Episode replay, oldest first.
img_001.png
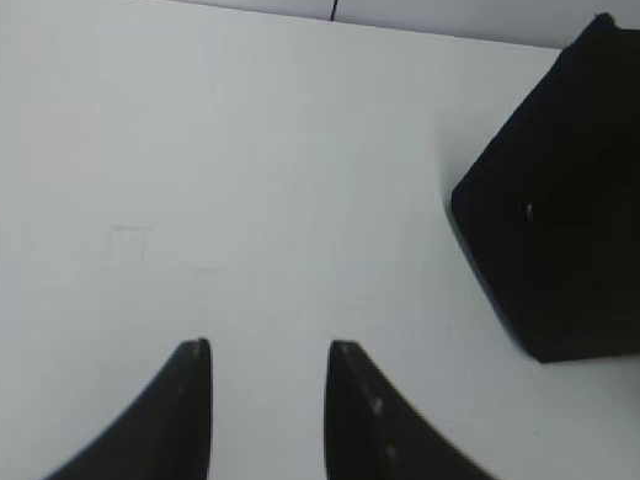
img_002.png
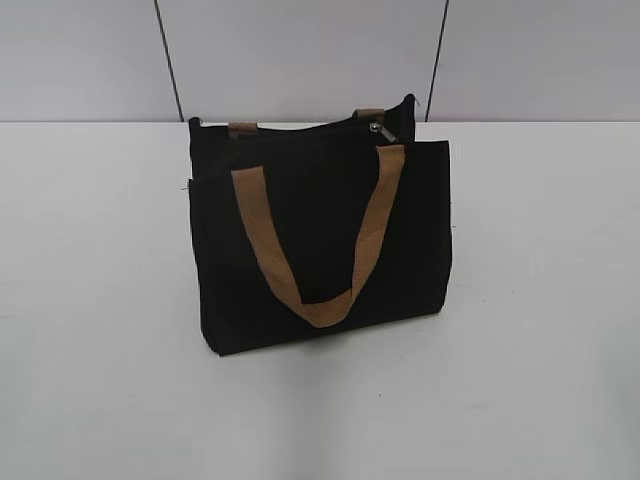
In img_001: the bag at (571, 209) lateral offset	Right by 17.6 cm
